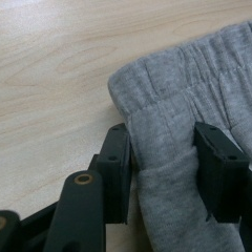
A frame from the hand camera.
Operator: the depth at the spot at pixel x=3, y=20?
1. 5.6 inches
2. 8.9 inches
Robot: 1.
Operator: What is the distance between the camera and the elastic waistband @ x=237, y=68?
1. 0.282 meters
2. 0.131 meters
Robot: 2.
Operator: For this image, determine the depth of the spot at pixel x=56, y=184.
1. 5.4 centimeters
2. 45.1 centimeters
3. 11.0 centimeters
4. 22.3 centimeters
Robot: 3.
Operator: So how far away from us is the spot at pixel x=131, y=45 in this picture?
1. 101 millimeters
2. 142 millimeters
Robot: 2.
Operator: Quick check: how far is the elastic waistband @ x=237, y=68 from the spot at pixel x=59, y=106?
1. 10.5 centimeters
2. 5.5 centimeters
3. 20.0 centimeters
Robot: 1.
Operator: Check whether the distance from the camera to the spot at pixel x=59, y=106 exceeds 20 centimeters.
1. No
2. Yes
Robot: 1.
